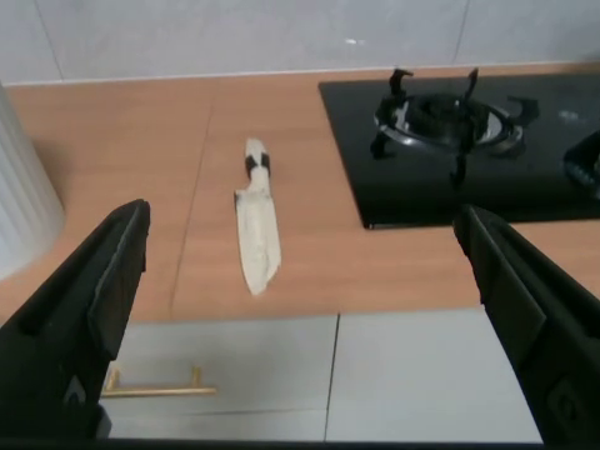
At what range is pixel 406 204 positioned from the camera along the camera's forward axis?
1.405 ft

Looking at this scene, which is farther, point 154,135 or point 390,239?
point 154,135

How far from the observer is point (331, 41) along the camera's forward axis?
2.572 ft

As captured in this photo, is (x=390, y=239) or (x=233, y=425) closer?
(x=390, y=239)

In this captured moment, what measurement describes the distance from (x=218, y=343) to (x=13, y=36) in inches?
28.16

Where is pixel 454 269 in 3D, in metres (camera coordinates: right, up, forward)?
(0.137, -0.040, 0.373)

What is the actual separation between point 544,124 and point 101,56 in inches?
29.75

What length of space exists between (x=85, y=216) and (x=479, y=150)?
1.510 ft

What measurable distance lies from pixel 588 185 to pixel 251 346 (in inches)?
16.29

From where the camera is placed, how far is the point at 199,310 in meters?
0.339

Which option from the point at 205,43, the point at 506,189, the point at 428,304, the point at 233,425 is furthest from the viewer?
the point at 205,43

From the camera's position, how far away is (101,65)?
30.13 inches

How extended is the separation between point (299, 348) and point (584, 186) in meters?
0.363

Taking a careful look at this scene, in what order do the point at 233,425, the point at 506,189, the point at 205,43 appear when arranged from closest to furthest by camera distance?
the point at 506,189 → the point at 233,425 → the point at 205,43

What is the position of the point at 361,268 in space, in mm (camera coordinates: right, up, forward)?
(54, -39, 368)

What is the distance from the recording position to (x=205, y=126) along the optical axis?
553 millimetres

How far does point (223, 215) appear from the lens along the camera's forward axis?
413mm

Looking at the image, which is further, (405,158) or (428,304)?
(405,158)

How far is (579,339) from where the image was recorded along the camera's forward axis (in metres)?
0.079

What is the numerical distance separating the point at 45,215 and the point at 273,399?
1.167 ft

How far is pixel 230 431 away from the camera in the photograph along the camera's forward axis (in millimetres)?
606

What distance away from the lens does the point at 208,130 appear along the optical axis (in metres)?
0.544

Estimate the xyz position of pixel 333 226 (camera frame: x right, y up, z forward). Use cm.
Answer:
(3.1, -0.2, 40.1)
